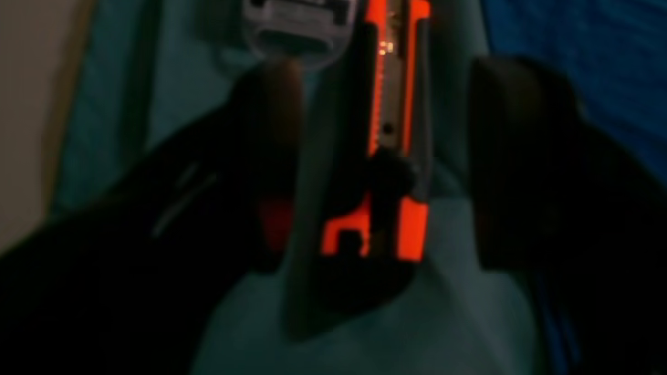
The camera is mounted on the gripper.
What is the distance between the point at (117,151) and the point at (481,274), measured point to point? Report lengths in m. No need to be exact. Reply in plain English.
Roughly 0.16 metres in a straight line.
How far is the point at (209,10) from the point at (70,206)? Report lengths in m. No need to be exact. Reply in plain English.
About 0.10 metres.
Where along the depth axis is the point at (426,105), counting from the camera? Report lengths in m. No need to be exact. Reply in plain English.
Around 0.21 metres.
